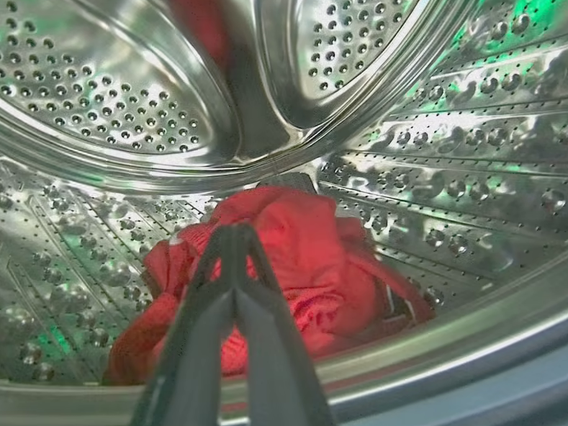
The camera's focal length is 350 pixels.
What depth would a depth sensor at the camera report for the clothes seen at (316, 266)? (Unit: millimeters)
about 243 millimeters
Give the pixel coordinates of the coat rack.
I can't find the coat rack in this picture.
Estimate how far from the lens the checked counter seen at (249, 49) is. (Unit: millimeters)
The camera can't see the checked counter from here.
